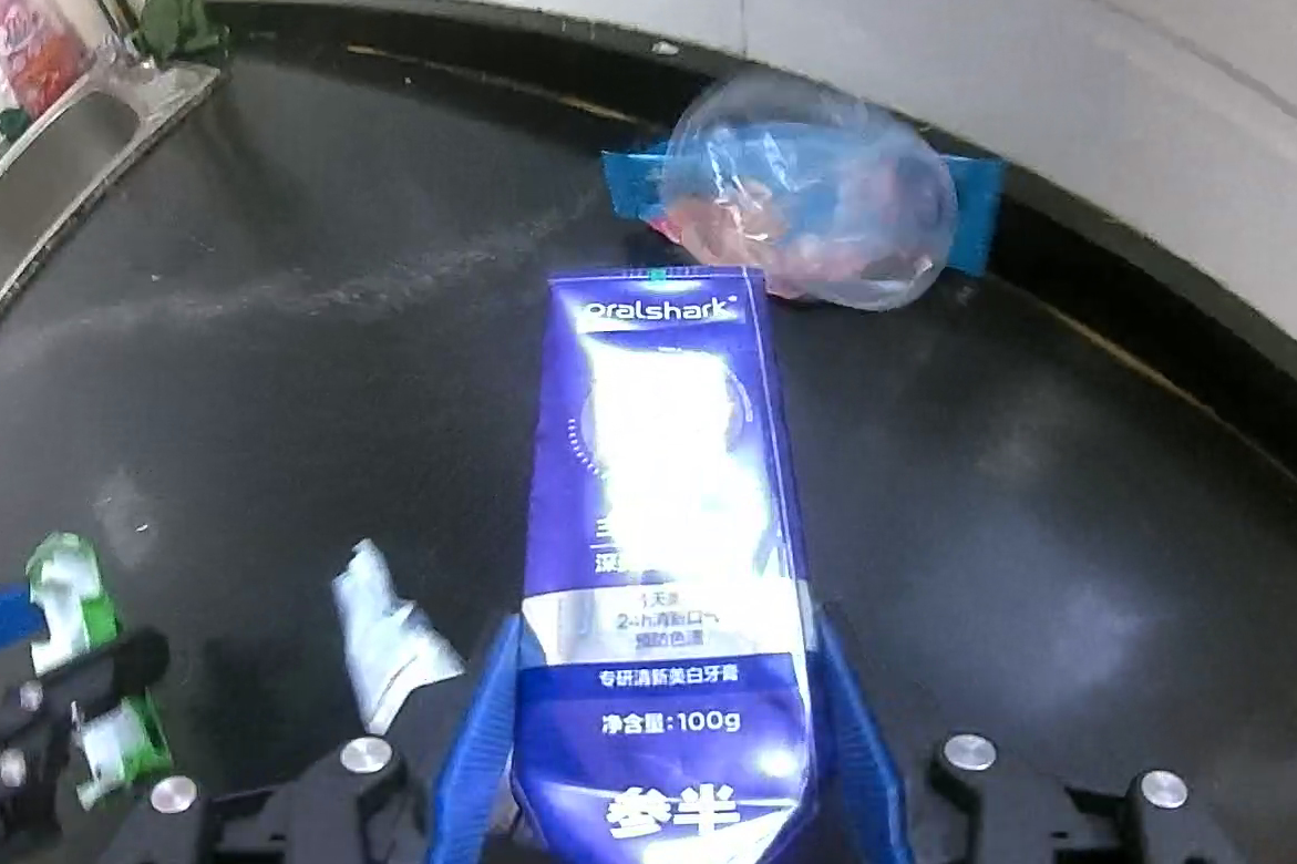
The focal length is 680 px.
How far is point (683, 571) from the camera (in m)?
0.115
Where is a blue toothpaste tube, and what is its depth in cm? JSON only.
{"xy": [662, 749], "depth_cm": 9.7}
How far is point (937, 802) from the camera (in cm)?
7.0
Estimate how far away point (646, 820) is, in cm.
9.1
